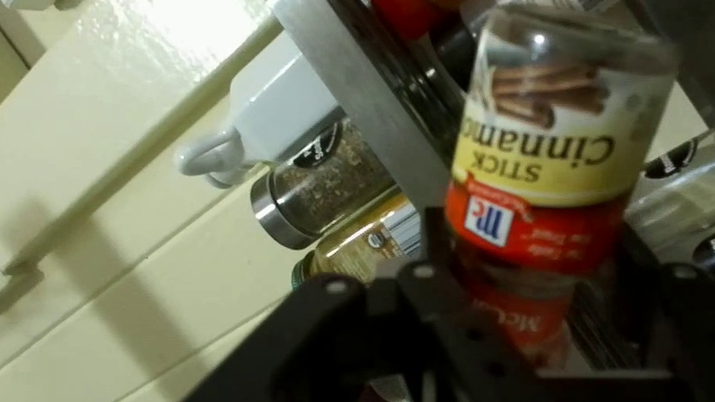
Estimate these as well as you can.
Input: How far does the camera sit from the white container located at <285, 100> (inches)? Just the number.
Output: 12
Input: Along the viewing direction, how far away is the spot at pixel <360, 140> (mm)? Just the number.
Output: 270
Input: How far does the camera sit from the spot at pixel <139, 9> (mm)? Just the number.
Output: 370
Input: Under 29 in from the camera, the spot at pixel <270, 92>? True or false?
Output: true
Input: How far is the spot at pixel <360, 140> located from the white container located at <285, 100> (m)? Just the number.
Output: 0.06
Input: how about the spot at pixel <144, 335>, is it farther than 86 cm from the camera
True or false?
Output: false
